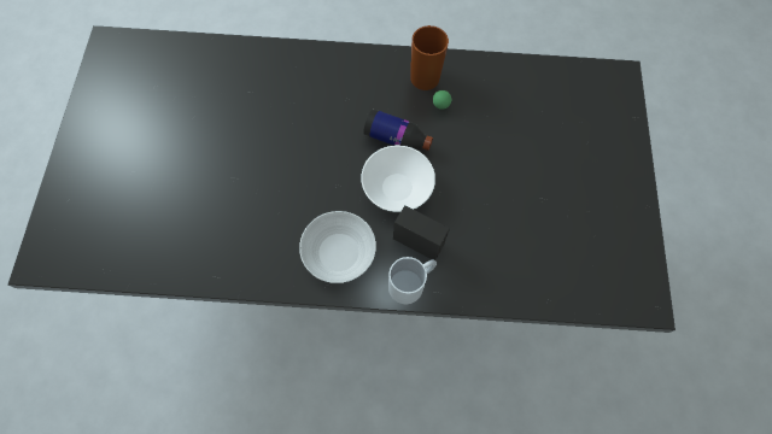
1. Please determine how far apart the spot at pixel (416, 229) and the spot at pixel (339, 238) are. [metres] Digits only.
0.18
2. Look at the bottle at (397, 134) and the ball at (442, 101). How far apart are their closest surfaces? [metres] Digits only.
0.08
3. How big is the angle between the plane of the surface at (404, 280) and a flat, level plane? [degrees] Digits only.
0
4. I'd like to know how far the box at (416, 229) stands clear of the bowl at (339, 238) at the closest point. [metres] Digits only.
0.04
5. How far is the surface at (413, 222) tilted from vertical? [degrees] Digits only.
89
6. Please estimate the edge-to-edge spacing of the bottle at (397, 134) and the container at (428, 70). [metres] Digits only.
0.11
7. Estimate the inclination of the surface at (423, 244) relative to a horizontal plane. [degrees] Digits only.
89
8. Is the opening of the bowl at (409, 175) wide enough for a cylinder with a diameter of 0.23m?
no
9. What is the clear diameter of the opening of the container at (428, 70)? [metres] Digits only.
0.07
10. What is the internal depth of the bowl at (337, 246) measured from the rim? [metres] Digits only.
0.04
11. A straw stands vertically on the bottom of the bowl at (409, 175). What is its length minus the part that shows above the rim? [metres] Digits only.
0.05
